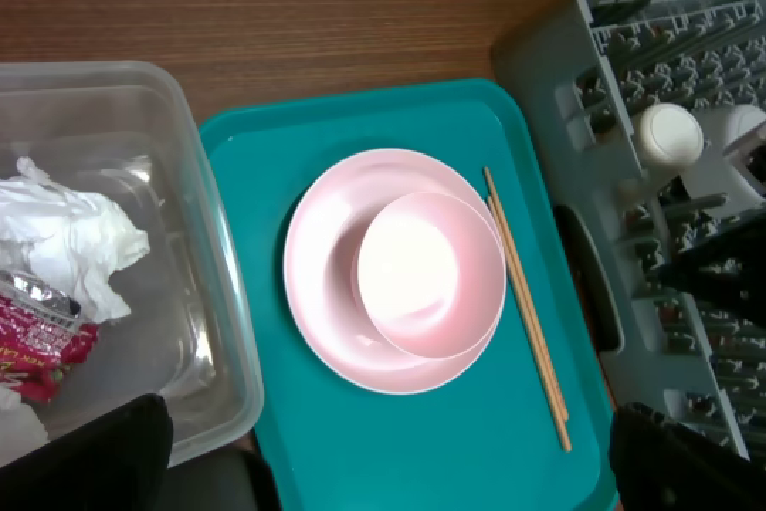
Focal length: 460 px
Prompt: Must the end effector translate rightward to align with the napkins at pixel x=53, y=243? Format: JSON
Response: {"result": false}

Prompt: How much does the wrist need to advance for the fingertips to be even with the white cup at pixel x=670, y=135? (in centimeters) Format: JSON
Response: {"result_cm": 29.6}

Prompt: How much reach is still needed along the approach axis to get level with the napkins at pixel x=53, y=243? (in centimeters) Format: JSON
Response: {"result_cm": 15.6}

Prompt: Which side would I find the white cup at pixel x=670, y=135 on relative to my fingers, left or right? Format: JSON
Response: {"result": "right"}

